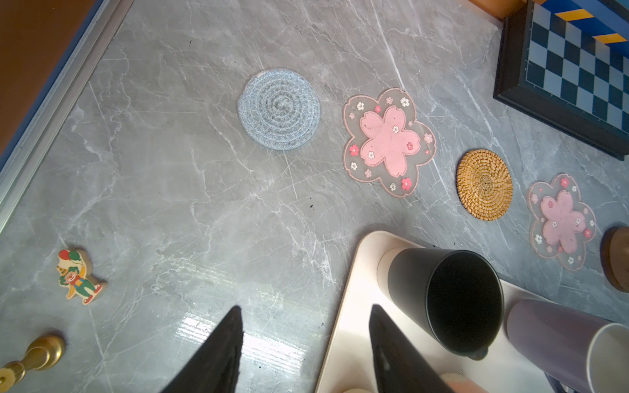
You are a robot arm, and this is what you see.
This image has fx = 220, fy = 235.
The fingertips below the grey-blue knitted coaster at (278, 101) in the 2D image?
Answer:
Yes.
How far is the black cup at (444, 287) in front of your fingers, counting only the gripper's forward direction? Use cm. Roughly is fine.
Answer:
13 centimeters.
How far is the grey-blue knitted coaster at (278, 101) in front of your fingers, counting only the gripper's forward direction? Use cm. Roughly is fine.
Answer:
25 centimeters.
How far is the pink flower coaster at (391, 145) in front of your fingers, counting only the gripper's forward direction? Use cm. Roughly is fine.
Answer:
26 centimeters.
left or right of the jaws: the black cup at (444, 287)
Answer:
Right.
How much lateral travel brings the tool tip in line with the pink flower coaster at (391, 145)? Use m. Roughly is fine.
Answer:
Right by 0.13 meters.
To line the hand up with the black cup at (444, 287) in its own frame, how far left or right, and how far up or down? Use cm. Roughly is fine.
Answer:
Right by 17 centimeters, down by 13 centimeters.
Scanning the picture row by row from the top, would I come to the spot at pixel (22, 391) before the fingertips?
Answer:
No.
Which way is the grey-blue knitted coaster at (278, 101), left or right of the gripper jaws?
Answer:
Left.
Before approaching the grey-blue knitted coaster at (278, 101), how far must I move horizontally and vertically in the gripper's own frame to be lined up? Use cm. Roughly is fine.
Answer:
Left by 3 centimeters, up by 6 centimeters.
